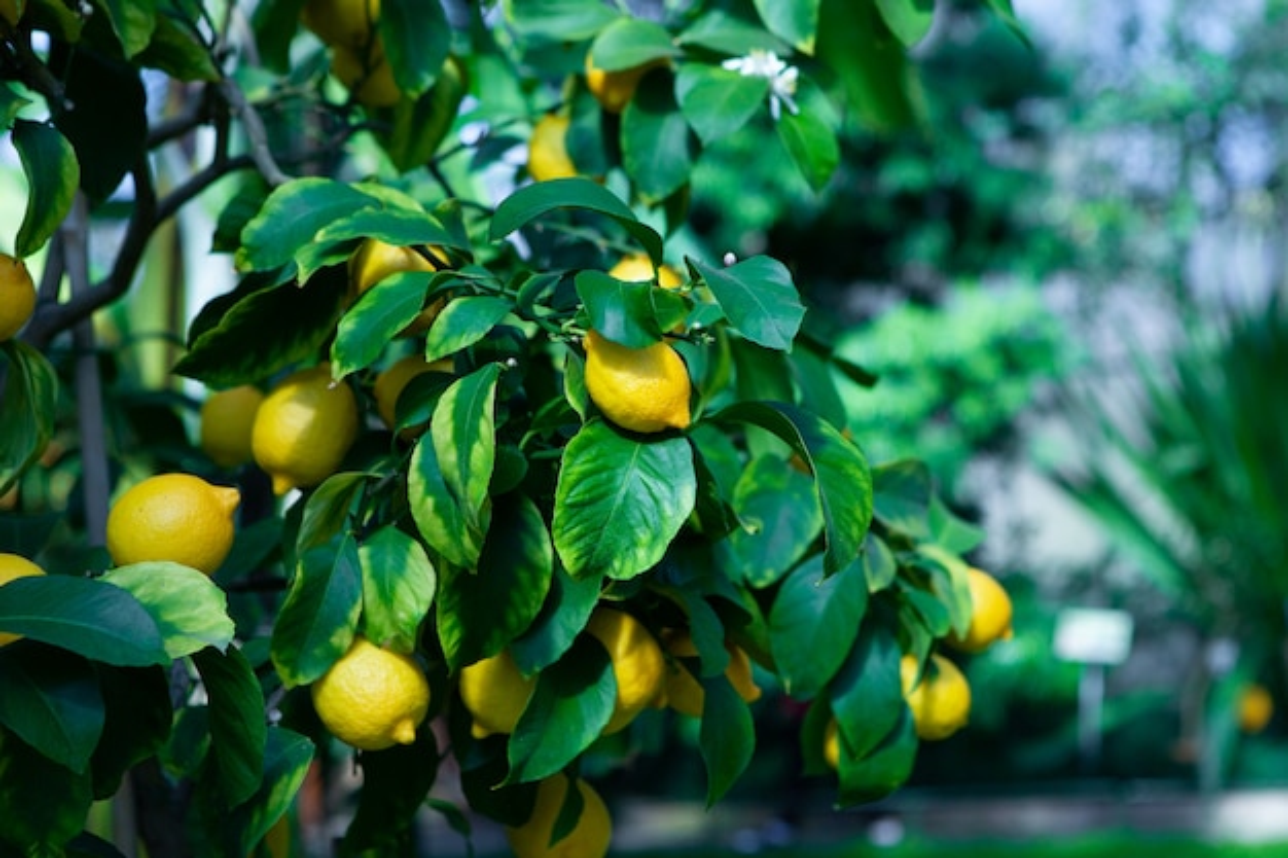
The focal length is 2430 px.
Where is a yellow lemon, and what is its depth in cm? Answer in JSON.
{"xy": [173, 521], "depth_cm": 153.3}
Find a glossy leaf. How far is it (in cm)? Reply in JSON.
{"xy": [496, 585], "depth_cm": 145.1}
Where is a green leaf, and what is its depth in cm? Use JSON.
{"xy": [570, 198], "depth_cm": 144.7}
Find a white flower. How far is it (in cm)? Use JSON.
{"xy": [772, 75], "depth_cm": 178.1}
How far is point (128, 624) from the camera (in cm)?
136.7
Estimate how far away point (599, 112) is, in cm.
190.5
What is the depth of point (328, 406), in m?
1.589
